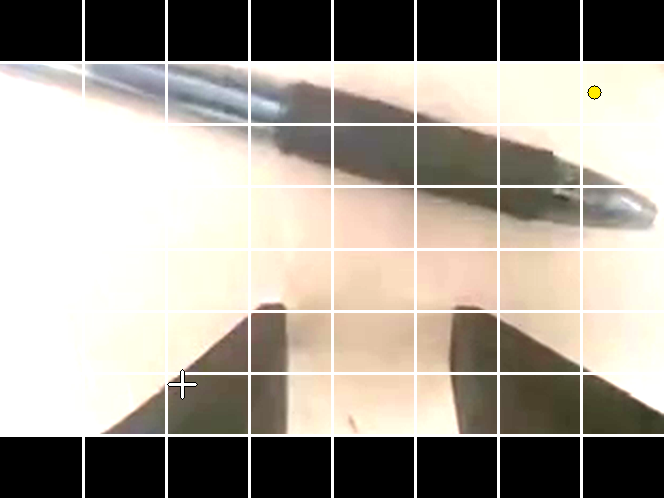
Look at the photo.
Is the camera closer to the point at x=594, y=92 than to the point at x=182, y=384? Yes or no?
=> No.
